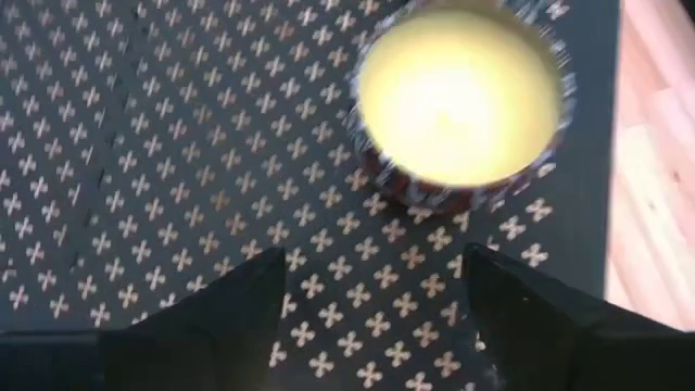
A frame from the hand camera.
Prompt: Is the blue-and-white leaf-patterned bowl candle at (x=459, y=117) on the left or right of the gripper as seen in the photo?
Response: Right.

Prompt: Homework: given the wrist camera view, must the robot's hand move up or down to point directly at the blue-and-white leaf-patterned bowl candle at (x=459, y=117)?
Response: Up.

